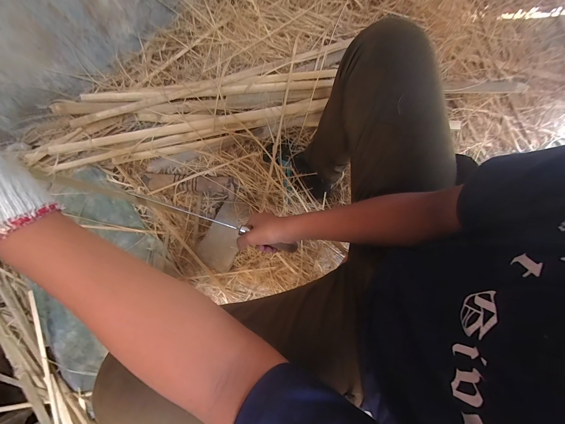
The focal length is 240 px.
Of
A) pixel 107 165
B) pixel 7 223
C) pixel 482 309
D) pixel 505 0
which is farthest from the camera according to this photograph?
pixel 505 0

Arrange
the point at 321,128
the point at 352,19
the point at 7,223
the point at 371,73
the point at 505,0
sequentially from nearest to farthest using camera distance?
the point at 7,223, the point at 371,73, the point at 321,128, the point at 352,19, the point at 505,0

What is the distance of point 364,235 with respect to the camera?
377 mm

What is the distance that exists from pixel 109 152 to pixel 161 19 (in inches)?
16.15

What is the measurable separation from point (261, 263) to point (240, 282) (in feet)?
0.286

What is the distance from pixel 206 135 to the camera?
27.52 inches

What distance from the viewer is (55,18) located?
0.594 metres

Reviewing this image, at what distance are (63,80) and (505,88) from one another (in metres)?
1.281

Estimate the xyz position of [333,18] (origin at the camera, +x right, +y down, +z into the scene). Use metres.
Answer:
(0.136, -0.510, 0.633)

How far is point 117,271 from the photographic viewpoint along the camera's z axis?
0.659 ft

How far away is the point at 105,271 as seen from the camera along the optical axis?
0.642ft

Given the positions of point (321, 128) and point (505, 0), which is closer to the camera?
point (321, 128)

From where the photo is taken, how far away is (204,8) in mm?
644

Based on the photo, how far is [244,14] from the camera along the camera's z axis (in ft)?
2.125

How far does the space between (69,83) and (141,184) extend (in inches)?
15.57

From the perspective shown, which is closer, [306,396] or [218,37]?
[306,396]

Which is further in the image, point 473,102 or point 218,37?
point 473,102

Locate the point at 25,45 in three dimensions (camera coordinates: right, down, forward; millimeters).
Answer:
(-669, -432, 622)

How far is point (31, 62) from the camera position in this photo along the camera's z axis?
2.178 ft

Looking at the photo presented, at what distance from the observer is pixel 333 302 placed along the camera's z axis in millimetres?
365

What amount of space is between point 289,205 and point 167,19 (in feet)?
2.078

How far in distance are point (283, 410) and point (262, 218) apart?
31.8cm

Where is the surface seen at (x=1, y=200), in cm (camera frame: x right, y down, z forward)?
(-19.6, -0.8, 16.7)
